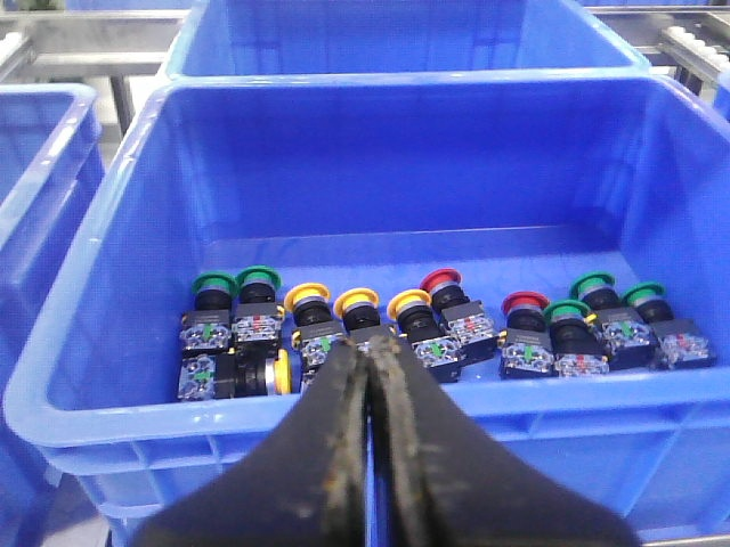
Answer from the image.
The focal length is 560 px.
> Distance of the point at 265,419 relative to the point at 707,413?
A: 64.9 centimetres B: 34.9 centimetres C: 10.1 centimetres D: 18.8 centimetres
D: 18.8 centimetres
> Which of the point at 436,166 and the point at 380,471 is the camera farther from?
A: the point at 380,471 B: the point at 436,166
B: the point at 436,166
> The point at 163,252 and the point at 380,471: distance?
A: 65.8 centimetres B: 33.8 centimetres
B: 33.8 centimetres
